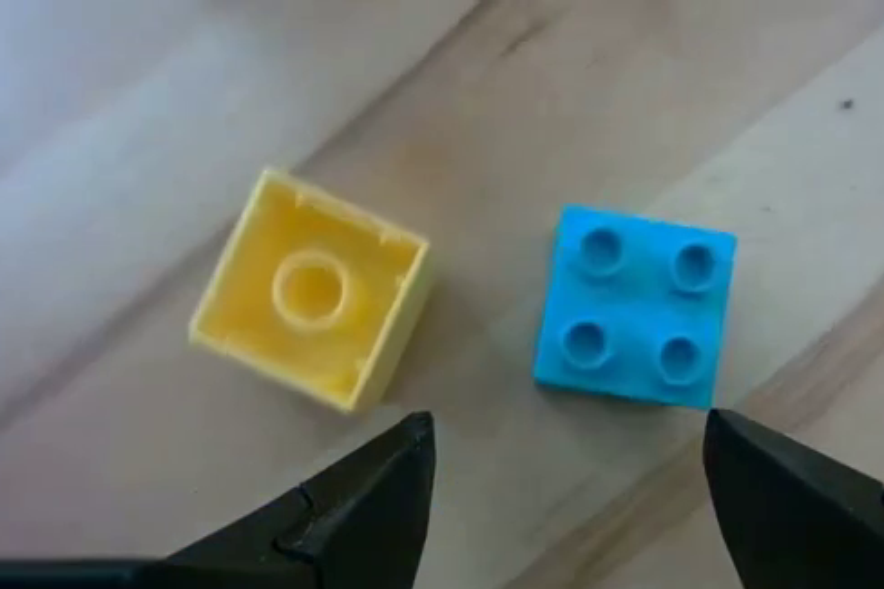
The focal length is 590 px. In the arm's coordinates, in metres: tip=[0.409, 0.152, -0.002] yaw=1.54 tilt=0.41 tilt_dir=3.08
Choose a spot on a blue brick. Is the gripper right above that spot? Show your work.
Blue brick: pixel (643, 270)
Going straight down, the gripper lands at: (570, 427)
Gap right in the picture ≈ 0.012 m
Gap up in the picture ≈ 0.029 m
Picture right, in the arm's axes = (cos(yaw), sin(yaw)) = (cos(1.54), sin(1.54)) = (0.031, 1.000)
Picture up, in the arm's axes = (-sin(yaw), cos(yaw)) = (-1.000, 0.031)
Move = gap right * picture right + gap up * picture up = 0.012 * (0.031, 1.000) + 0.029 * (-1.000, 0.031) = (-0.029, 0.013) m
Target = tip + move = (0.409, 0.152) + (-0.029, 0.013) = (0.380, 0.165) m
Length of the move = sqrt((-0.029)^2 + 0.013^2) = 0.032 m
Lined up (within 0.02 m)? 0.032 >= 0.02, so no
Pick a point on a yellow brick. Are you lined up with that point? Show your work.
Yellow brick: pixel (317, 292)
Going straight down, the gripper lands at: (570, 427)
Gap right in the picture ≈ -0.045 m
Gap up in the picture ≈ 0.026 m
Picture right, in the arm's axes = (cos(yaw), sin(yaw)) = (cos(1.54), sin(1.54)) = (0.031, 1.000)
Picture up, in the arm's axes = (-sin(yaw), cos(yaw)) = (-1.000, 0.031)
Move = gap right * picture right + gap up * picture up = -0.045 * (0.031, 1.000) + 0.026 * (-1.000, 0.031) = (-0.027, -0.044) m
Target = tip + move = (0.409, 0.152) + (-0.027, -0.044) = (0.382, 0.108) m
Length of the move = sqrt((-0.027)^2 + (-0.044)^2) = 0.052 m
Lined up (within 0.02 m)? 0.052 >= 0.02, so no
